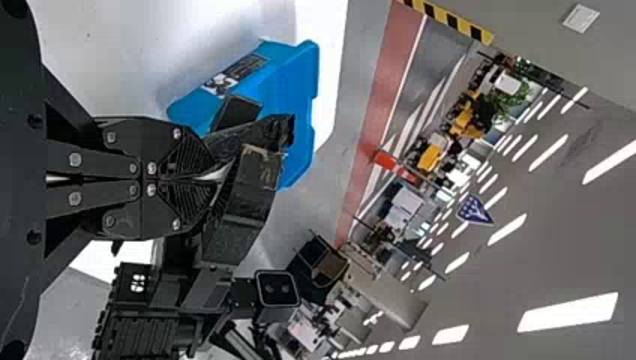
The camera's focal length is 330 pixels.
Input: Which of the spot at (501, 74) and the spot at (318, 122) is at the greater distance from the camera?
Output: The spot at (501, 74).
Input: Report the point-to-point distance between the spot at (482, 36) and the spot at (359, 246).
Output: 20.3 ft.
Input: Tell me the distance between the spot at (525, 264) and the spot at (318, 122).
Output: 15.2 ft.
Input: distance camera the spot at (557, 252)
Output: 12.6 ft.
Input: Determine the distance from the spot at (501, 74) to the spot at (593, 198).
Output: 18.7 ft.
